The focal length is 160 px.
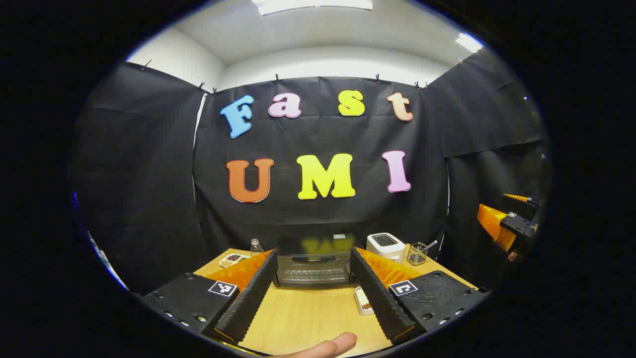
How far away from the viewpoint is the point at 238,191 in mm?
887

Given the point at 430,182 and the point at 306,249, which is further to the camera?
the point at 430,182

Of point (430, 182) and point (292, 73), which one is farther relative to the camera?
point (292, 73)

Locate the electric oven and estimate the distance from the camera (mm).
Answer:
(314,261), 434 mm

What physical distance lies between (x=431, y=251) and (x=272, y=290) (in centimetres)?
94.7

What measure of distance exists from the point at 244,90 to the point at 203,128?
44.9 cm

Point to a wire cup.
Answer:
(417, 254)

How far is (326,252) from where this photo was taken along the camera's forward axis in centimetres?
46.7

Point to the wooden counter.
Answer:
(307, 318)

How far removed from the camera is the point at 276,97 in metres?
0.94

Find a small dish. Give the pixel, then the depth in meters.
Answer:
[232,258], 0.641 meters

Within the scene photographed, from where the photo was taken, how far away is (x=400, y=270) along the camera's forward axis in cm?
8.8

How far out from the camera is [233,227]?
33.92 inches

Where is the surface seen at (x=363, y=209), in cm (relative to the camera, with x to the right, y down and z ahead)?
(28.1, 17.5, 87.9)

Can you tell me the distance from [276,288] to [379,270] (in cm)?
56.6

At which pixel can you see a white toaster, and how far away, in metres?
(385, 246), 0.525 metres

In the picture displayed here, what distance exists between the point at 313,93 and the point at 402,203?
1.01m

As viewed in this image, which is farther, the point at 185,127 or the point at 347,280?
the point at 185,127

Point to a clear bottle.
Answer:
[255, 246]

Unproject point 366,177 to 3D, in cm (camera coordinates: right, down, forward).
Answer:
(30.0, -3.7, 89.9)

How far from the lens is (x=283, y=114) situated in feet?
3.07

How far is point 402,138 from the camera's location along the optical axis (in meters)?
0.89

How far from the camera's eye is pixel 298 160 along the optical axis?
3.004ft
